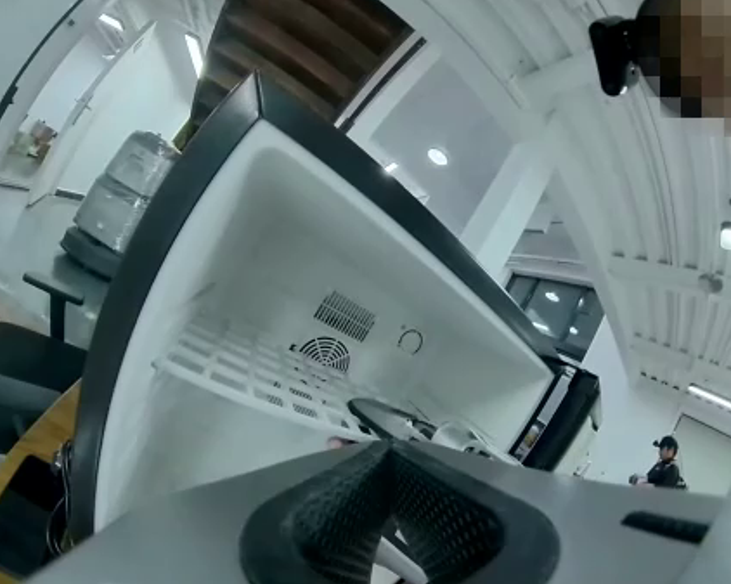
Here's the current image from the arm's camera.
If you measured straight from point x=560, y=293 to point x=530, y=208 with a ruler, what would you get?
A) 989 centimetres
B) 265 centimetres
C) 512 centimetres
C
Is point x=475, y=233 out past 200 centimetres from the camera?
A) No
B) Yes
A
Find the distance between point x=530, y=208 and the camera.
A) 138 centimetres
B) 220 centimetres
A
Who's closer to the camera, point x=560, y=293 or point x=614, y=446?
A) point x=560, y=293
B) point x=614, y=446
B
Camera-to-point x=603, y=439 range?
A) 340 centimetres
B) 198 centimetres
A
